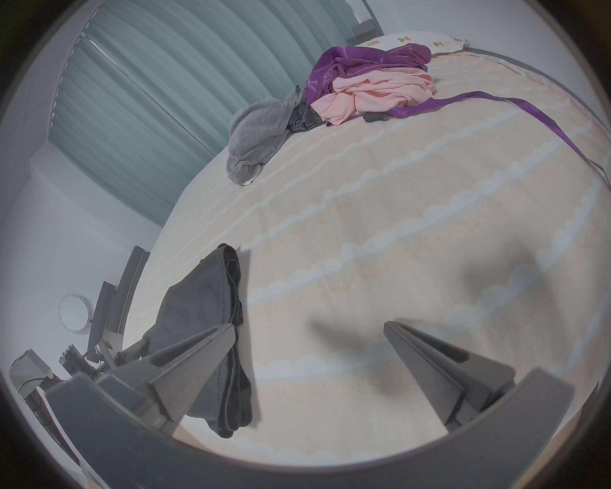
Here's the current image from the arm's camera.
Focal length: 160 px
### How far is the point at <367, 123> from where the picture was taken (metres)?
approximately 0.223 m

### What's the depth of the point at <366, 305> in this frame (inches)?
approximately 4.4 in

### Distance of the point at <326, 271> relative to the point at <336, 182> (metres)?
approximately 0.110 m

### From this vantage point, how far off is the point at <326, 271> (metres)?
approximately 0.142 m

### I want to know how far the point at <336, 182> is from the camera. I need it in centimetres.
approximately 18.9 cm

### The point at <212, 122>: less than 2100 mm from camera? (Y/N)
Y

